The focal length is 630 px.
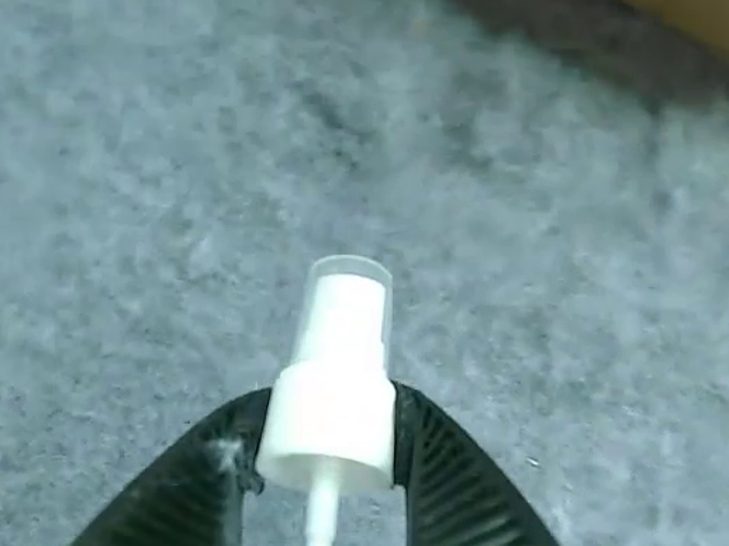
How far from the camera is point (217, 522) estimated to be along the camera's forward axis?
0.09 metres

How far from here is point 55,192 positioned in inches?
6.58

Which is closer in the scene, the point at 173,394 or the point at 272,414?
the point at 272,414

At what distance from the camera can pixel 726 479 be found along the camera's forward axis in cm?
16.4

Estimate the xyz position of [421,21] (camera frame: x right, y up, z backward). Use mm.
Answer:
(14, 63, -163)

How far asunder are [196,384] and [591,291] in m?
0.11

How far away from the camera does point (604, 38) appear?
0.16m

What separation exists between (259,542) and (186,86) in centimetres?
12.1

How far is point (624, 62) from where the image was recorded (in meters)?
0.16

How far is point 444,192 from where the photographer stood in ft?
0.54

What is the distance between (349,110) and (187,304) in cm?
6.6

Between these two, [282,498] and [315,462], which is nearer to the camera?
[315,462]

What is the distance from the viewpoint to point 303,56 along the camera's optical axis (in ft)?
0.54

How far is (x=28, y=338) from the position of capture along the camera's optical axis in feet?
0.55

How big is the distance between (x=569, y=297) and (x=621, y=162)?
0.04m

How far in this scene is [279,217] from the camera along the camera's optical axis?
0.543 ft

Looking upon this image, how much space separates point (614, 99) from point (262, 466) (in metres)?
0.12

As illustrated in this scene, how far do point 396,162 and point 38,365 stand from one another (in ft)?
0.36

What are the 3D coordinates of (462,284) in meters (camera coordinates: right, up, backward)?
(0.025, -0.003, -0.164)

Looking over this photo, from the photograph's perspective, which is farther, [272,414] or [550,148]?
[550,148]

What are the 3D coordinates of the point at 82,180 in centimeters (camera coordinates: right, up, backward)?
(-7.4, 2.4, -16.7)
